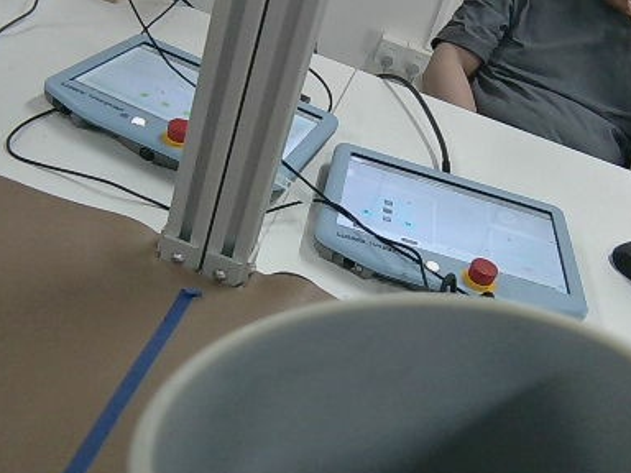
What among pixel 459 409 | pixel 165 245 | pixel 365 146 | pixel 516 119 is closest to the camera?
pixel 459 409

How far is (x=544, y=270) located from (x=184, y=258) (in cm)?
44.8

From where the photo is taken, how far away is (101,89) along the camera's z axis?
0.88 m

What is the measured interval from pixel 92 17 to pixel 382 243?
591mm

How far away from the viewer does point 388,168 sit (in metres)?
0.92

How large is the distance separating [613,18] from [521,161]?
0.53 metres

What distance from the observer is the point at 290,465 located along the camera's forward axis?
14.3 centimetres

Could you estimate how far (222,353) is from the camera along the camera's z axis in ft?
0.42

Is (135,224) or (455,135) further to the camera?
(455,135)

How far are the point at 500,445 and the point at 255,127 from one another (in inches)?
14.38

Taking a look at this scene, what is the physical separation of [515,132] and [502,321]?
109.9cm

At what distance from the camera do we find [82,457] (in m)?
0.42

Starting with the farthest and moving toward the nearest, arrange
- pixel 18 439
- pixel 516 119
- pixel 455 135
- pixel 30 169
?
1. pixel 516 119
2. pixel 455 135
3. pixel 30 169
4. pixel 18 439

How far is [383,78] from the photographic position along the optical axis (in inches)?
48.08

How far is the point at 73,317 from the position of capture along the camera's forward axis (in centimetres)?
49.7

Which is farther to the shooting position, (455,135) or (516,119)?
(516,119)

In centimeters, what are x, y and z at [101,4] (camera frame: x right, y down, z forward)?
(-31.9, -34.7, 113.5)

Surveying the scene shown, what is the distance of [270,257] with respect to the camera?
768 mm

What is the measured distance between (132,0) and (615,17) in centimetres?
90.1

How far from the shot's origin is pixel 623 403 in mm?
121

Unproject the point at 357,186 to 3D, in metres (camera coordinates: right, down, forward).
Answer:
(0.048, -0.057, 0.866)

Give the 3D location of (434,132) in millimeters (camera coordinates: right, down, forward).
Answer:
(174, -153, 1101)

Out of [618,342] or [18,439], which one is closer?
[618,342]
